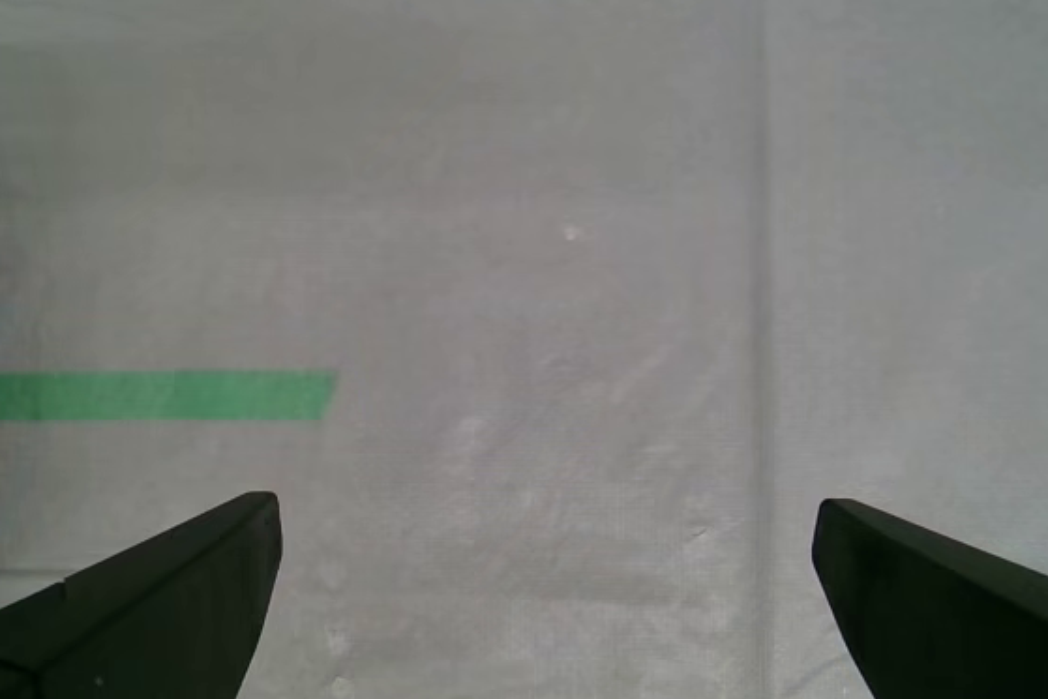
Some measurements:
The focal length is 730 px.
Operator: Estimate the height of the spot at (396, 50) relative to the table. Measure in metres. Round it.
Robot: The spot at (396, 50) is 0.00 m above the table.
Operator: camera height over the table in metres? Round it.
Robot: The camera is 0.27 m above the table.
